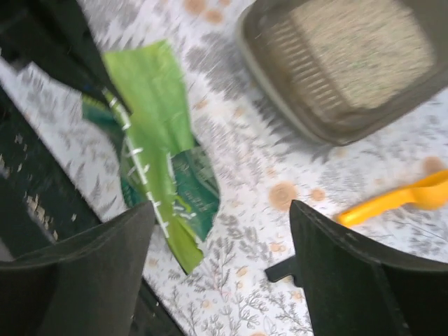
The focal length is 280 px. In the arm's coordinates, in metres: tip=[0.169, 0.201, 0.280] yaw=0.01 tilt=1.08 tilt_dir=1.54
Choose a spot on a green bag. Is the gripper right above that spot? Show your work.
Green bag: pixel (165, 169)
Where the gripper would land: (213, 218)
Gap right in the picture ≈ -0.047 m
Gap up in the picture ≈ 0.041 m
Picture right, in the arm's axes = (cos(yaw), sin(yaw)) = (cos(0.01), sin(0.01)) = (1.000, 0.010)
Picture up, in the arm's axes = (-sin(yaw), cos(yaw)) = (-0.010, 1.000)
Move = gap right * picture right + gap up * picture up = -0.047 * (1.000, 0.010) + 0.041 * (-0.010, 1.000) = (-0.047, 0.041) m
Target = tip + move = (0.169, 0.201) + (-0.047, 0.041) = (0.122, 0.242) m
Length of the move = sqrt((-0.047)^2 + 0.041^2) = 0.062 m
Lined up (within 0.02 m)? 0.062 >= 0.02, so no
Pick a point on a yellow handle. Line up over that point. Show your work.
Yellow handle: pixel (393, 199)
Where the gripper would land: (213, 218)
Gap right in the picture ≈ 0.270 m
Gap up in the picture ≈ 0.031 m
Picture right, in the arm's axes = (cos(yaw), sin(yaw)) = (cos(0.01), sin(0.01)) = (1.000, 0.010)
Picture up, in the arm's axes = (-sin(yaw), cos(yaw)) = (-0.010, 1.000)
Move = gap right * picture right + gap up * picture up = 0.270 * (1.000, 0.010) + 0.031 * (-0.010, 1.000) = (0.270, 0.034) m
Target = tip + move = (0.169, 0.201) + (0.270, 0.034) = (0.439, 0.235) m
Length of the move = sqrt(0.270^2 + 0.034^2) = 0.272 m
Already lined up (within 0.02 m)? 0.272 >= 0.02, so no
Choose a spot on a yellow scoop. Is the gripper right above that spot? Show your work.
Yellow scoop: pixel (428, 194)
Where the gripper would land: (213, 218)
Gap right in the picture ≈ 0.311 m
Gap up in the picture ≈ 0.038 m
Picture right, in the arm's axes = (cos(yaw), sin(yaw)) = (cos(0.01), sin(0.01)) = (1.000, 0.010)
Picture up, in the arm's axes = (-sin(yaw), cos(yaw)) = (-0.010, 1.000)
Move = gap right * picture right + gap up * picture up = 0.311 * (1.000, 0.010) + 0.038 * (-0.010, 1.000) = (0.311, 0.041) m
Target = tip + move = (0.169, 0.201) + (0.311, 0.041) = (0.480, 0.242) m
Length of the move = sqrt(0.311^2 + 0.041^2) = 0.314 m
Lined up (within 0.02 m)? 0.314 >= 0.02, so no
